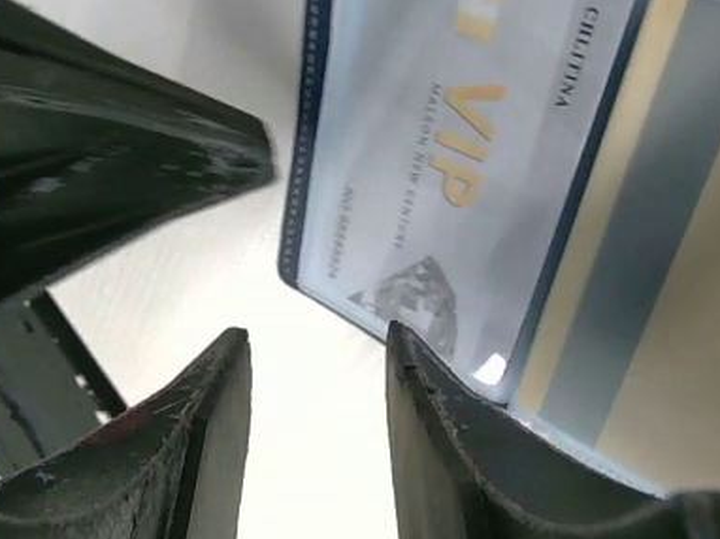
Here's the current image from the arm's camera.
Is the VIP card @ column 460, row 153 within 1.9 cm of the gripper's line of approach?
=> no
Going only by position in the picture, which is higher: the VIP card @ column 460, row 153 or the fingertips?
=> the VIP card @ column 460, row 153
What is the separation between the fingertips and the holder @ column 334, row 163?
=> 5.5 cm
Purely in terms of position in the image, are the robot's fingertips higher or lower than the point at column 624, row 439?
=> higher
